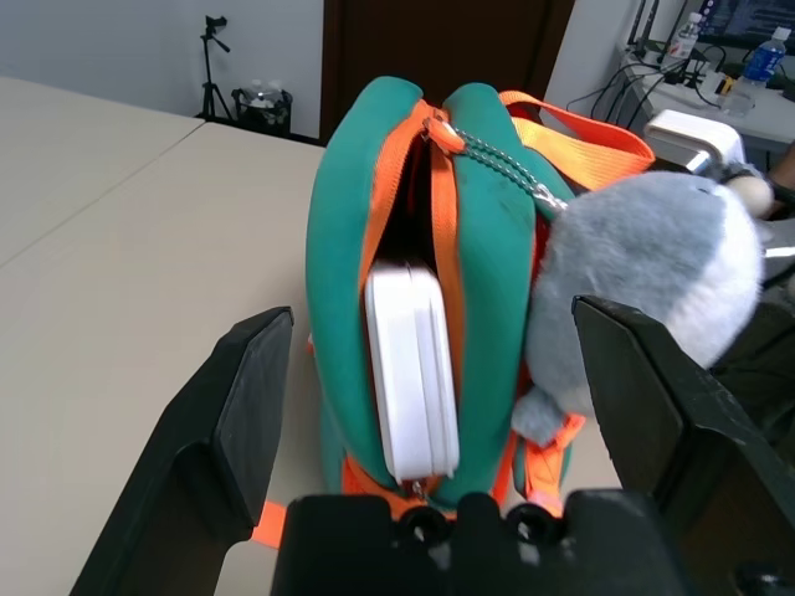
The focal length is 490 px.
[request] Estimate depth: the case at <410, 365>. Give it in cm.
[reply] 18.0 cm.
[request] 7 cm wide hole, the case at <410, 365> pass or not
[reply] Yep.
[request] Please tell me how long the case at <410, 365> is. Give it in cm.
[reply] 8.2 cm.
